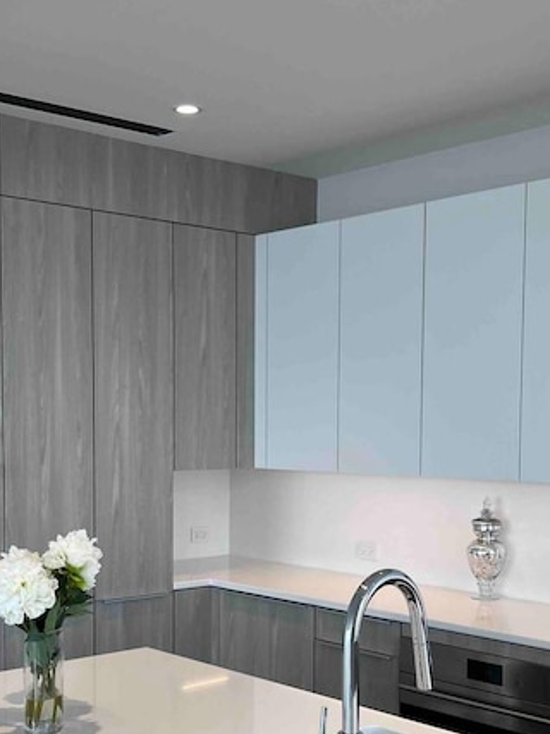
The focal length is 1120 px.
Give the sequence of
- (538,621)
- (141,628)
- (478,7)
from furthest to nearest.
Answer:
(141,628) → (538,621) → (478,7)

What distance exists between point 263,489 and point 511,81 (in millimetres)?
2197

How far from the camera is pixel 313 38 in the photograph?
10.6 feet

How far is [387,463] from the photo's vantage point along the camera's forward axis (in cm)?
410

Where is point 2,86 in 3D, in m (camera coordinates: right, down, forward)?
(-0.87, -0.88, 3.69)

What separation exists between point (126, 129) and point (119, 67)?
0.74 metres

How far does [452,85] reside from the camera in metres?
3.73

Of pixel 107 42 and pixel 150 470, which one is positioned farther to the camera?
pixel 150 470

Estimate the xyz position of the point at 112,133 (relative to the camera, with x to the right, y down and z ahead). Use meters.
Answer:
(-0.60, -0.86, 4.27)

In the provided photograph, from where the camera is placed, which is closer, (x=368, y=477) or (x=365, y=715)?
(x=365, y=715)

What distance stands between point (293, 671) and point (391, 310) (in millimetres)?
1379

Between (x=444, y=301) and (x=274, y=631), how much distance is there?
54.5 inches

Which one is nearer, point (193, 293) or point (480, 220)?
point (480, 220)

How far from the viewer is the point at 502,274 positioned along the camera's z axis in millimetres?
3740

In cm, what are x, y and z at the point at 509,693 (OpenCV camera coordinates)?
(72, 100, 339)

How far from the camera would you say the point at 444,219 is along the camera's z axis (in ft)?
13.0

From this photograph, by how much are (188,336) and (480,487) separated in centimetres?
130

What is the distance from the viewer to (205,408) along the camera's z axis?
15.1ft

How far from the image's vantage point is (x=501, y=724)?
11.2ft

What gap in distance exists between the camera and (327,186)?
5.01 meters

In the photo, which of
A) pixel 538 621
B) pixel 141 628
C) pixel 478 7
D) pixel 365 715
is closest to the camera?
pixel 365 715

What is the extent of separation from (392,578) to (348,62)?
2123mm

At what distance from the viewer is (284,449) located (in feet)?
15.0
